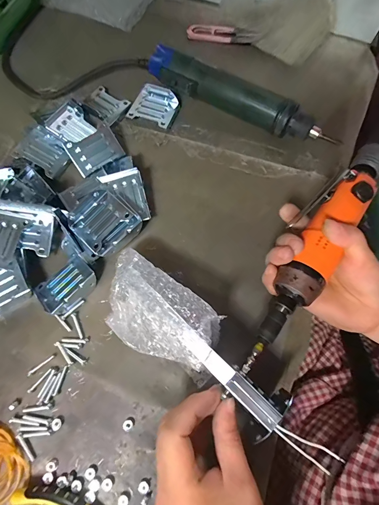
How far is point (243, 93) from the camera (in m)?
0.34
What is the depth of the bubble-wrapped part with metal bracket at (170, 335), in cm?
23.8
